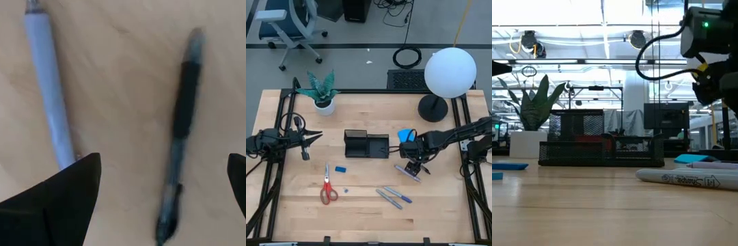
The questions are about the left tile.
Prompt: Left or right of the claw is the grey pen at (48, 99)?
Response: left

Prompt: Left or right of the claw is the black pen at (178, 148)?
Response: right

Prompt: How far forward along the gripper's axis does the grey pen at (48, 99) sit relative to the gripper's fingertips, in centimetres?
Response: 1.8

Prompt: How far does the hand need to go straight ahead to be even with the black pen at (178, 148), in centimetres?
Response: 1.9

